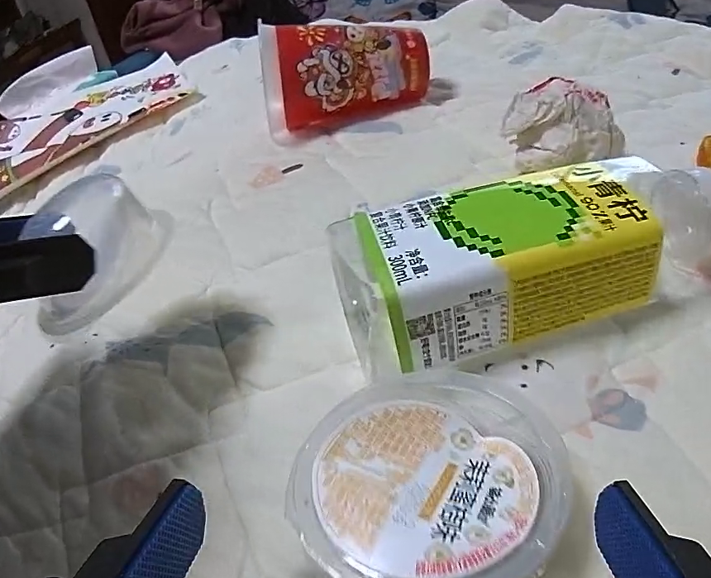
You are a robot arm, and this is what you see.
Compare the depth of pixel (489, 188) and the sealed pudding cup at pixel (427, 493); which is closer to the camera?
sealed pudding cup at pixel (427, 493)
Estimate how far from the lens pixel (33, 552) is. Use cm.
15.8
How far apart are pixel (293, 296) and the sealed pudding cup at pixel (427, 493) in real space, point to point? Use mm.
131
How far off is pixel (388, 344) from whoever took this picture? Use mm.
161
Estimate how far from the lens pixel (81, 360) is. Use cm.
23.4
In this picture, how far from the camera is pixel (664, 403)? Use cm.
14.8
